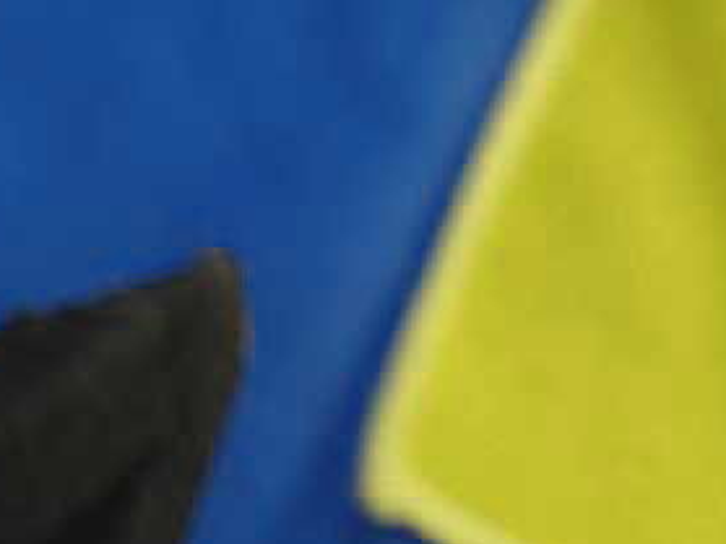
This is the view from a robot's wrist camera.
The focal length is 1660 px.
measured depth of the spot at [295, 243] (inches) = 11
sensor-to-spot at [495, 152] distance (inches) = 11
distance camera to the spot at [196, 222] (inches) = 11
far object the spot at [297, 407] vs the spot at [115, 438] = spot at [297, 407]
